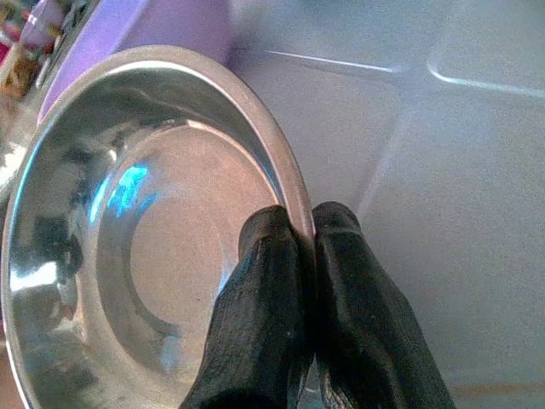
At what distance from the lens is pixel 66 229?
6.24 inches

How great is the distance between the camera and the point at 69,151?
5.73 inches

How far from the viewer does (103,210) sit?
15.8cm

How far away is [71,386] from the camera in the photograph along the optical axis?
14.0 centimetres

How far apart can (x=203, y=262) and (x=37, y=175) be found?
0.084 metres

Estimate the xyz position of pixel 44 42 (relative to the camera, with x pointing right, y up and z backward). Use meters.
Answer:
(-0.564, 0.395, -0.847)

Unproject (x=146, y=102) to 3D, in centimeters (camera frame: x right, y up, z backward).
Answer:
(-4.7, 3.7, -12.9)

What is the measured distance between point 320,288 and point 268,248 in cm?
1.3

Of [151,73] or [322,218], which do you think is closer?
[322,218]

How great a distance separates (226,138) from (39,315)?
0.375ft

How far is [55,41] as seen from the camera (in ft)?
2.683

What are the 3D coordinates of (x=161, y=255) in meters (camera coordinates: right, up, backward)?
(-0.046, -0.022, -0.142)

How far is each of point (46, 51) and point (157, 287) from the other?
0.958 meters

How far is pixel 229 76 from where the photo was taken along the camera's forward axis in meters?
0.091

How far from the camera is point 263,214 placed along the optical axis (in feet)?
0.272

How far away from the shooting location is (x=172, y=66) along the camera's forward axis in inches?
4.01

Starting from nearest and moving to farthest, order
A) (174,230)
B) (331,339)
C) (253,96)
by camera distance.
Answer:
(331,339)
(253,96)
(174,230)

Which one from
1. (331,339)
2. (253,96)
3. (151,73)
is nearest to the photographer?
(331,339)

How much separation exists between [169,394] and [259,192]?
8.8 cm

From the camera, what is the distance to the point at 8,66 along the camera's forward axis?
84.5 centimetres

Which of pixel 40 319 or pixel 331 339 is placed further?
pixel 40 319

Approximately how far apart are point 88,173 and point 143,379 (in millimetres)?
91

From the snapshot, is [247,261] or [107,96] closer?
[247,261]
